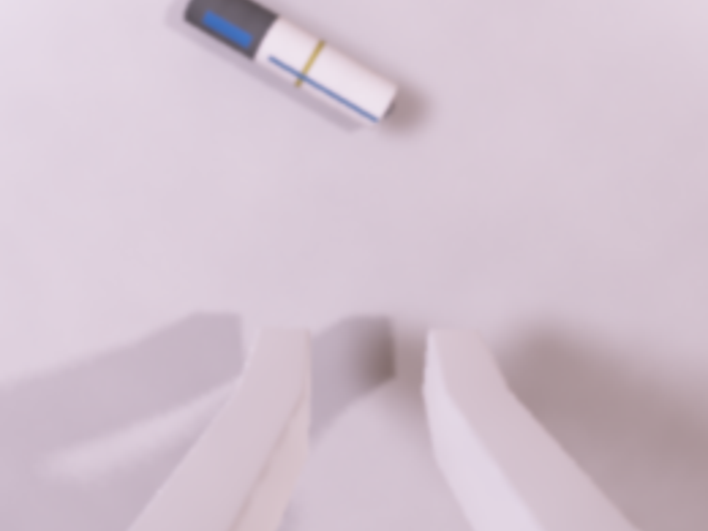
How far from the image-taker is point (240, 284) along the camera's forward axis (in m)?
0.172

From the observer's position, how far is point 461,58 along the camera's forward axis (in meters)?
0.160

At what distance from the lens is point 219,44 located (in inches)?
6.24

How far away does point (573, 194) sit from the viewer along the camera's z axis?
16.8 centimetres

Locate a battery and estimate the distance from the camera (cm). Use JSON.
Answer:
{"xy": [290, 53], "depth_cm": 14.9}
